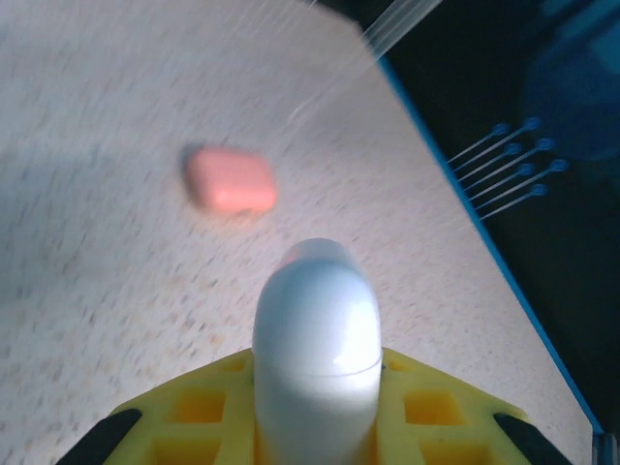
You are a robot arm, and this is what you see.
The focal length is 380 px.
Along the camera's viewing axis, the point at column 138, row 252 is 19 centimeters out.
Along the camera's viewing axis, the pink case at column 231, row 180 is 23 centimeters out.
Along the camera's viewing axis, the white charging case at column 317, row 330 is 5 centimeters out.
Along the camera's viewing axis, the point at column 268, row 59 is 38 centimeters out.
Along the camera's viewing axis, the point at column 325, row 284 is 6 centimeters out.
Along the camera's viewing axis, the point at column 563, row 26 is 52 centimeters out.
